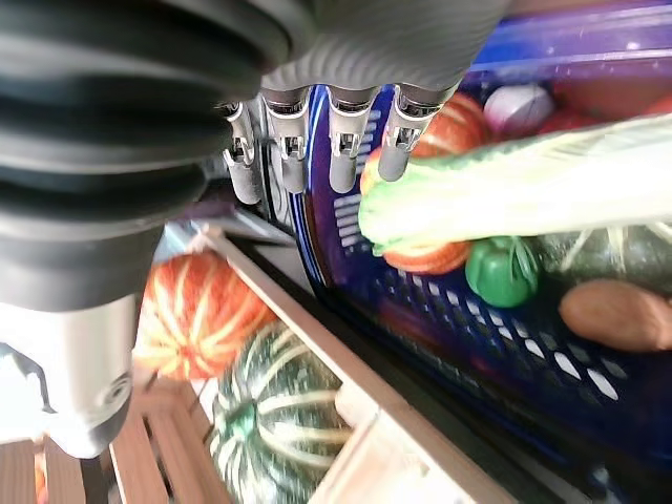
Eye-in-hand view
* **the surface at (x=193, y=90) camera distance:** 2.0 inches
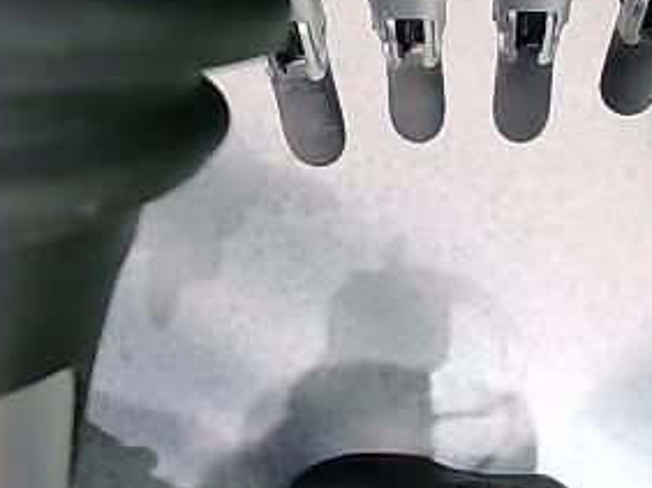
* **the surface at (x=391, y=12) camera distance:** 6.1 inches
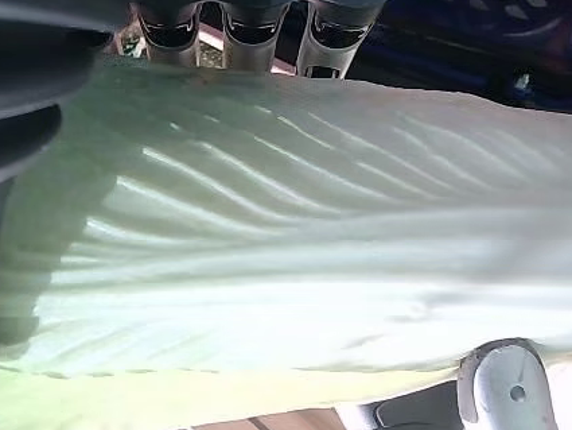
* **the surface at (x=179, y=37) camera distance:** 4.5 inches
